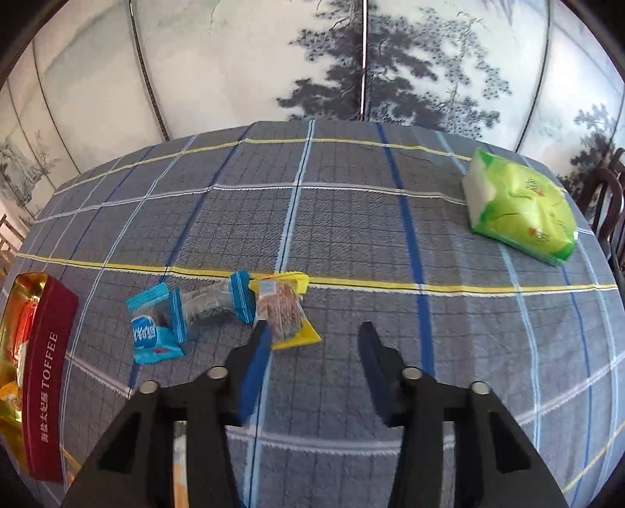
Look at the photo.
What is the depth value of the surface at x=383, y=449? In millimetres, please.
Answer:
106
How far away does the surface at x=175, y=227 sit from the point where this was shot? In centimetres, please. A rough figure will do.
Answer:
22
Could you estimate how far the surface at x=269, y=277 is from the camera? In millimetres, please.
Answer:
158
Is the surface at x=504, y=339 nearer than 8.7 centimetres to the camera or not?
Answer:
nope
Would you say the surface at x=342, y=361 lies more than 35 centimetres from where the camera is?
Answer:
nope
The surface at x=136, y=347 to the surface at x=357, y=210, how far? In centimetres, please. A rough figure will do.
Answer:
21
